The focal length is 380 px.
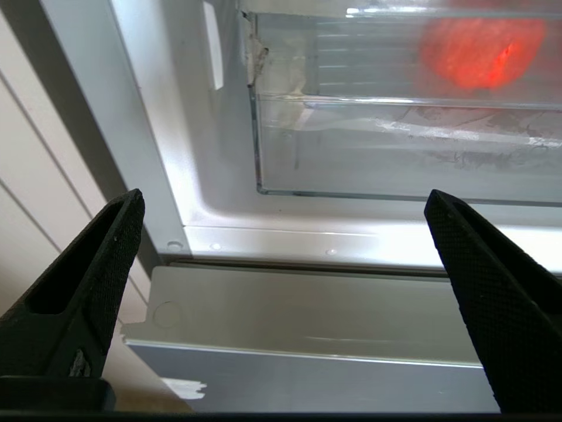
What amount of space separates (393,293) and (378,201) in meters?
0.07

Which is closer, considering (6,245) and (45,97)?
(45,97)

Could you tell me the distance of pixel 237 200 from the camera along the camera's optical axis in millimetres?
254

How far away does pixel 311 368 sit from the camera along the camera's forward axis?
268mm

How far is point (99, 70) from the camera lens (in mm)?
162

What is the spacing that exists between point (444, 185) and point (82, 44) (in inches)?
9.09

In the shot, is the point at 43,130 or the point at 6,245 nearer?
the point at 43,130

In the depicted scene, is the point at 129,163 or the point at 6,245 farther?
the point at 6,245

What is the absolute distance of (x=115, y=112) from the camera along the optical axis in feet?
0.60

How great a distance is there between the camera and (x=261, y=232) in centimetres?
26.7

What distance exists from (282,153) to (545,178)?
6.99 inches

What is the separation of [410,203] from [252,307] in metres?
0.13

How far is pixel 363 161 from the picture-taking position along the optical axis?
0.26 m

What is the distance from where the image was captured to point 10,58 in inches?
7.22

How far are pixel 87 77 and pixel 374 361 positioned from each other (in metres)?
0.24

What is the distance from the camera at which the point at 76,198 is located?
10.67 inches

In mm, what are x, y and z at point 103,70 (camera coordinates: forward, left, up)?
(162, 78, 62)

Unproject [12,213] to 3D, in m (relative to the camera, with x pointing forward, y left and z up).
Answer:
(0.281, 0.210, -0.002)

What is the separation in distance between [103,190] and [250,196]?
112 mm

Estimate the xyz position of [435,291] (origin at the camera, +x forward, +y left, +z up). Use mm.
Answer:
(283, -111, -58)

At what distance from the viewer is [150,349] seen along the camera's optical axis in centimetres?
25.6
